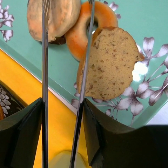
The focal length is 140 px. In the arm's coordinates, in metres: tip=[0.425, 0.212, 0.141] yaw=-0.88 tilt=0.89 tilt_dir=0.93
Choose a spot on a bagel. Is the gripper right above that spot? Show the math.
Bagel: at (62, 17)
Spot straight below the gripper: (83, 93)
Offset right in the picture ≈ -0.018 m
Offset up in the picture ≈ 0.113 m
Picture right, in the arm's axes = (cos(yaw), sin(yaw)) = (cos(-0.88), sin(-0.88)) = (0.637, -0.771)
Picture up, in the arm's axes = (-sin(yaw), cos(yaw)) = (0.771, 0.637)
Move = offset right × picture right + offset up × picture up = -0.018 × (0.637, -0.771) + 0.113 × (0.771, 0.637) = (0.076, 0.086) m
New position = tip + move = (0.425, 0.212) + (0.076, 0.086) = (0.501, 0.298) m
Length of the move = √(0.076² + 0.086²) = 0.115 m
Lined up (within 0.02 m)? 0.115 ≥ 0.02, so no
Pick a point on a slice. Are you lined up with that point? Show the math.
Slice: at (111, 63)
Spot straight below the gripper: (83, 93)
Offset right in the picture ≈ 0.050 m
Offset up in the picture ≈ 0.048 m
Picture right, in the arm's axes = (cos(yaw), sin(yaw)) = (cos(-0.88), sin(-0.88)) = (0.637, -0.771)
Picture up, in the arm's axes = (-sin(yaw), cos(yaw)) = (0.771, 0.637)
Move = offset right × picture right + offset up × picture up = 0.050 × (0.637, -0.771) + 0.048 × (0.771, 0.637) = (0.069, -0.008) m
New position = tip + move = (0.425, 0.212) + (0.069, -0.008) = (0.494, 0.204) m
Length of the move = √(0.069² + (-0.008)²) = 0.069 m
Lined up (within 0.02 m)? 0.069 ≥ 0.02, so no
